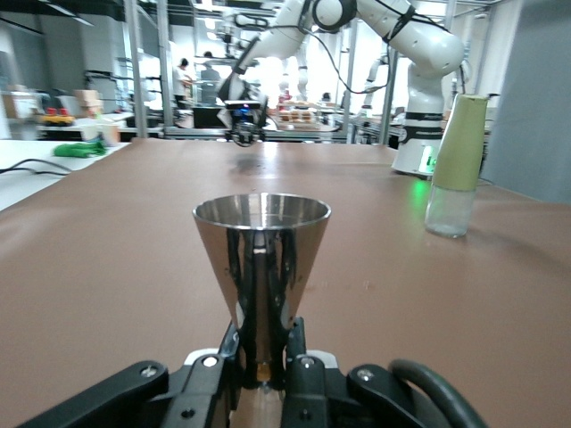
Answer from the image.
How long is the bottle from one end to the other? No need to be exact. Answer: Estimated 9 inches.
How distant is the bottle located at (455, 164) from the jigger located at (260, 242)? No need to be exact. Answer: Best guess: 21 inches.
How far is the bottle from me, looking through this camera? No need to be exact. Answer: Roughly 22 inches.
